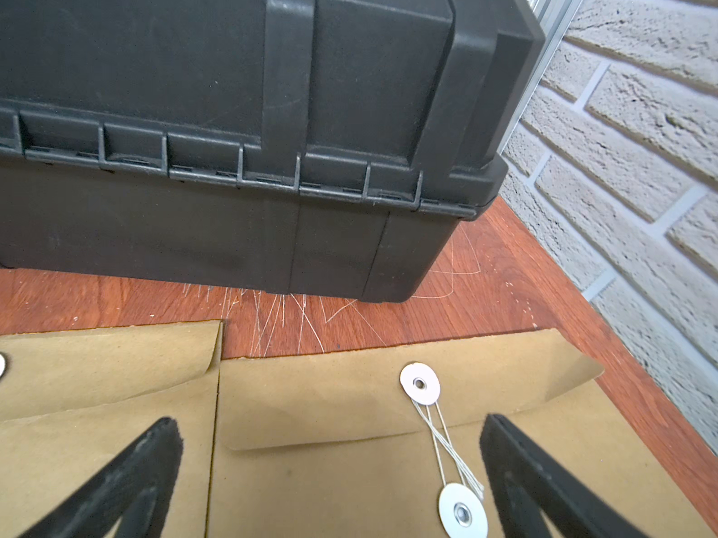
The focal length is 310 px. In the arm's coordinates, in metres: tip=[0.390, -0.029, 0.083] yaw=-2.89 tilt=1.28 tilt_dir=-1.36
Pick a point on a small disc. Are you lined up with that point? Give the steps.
Small disc: pixel (419, 380)
Where the gripper would land if it went straight down: (313, 489)
Gap right in the picture ≈ 0.063 m
Gap up in the picture ≈ 0.057 m
Picture right, in the arm's axes = (cos(yaw), sin(yaw)) = (cos(-2.89), sin(-2.89)) = (-0.969, -0.249)
Picture up, in the arm's axes = (-sin(yaw), cos(yaw)) = (0.249, -0.969)
Move = gap right × picture right + gap up × picture up = 0.063 × (-0.969, -0.249) + 0.057 × (0.249, -0.969) = (-0.047, -0.071) m
Goal = tip + move = (0.390, -0.029) + (-0.047, -0.071) = (0.343, -0.100) m
Distance to move = √((-0.047)² + (-0.071)²) = 0.085 m
Lined up (within 0.02 m)? 0.085 ≥ 0.02, so no
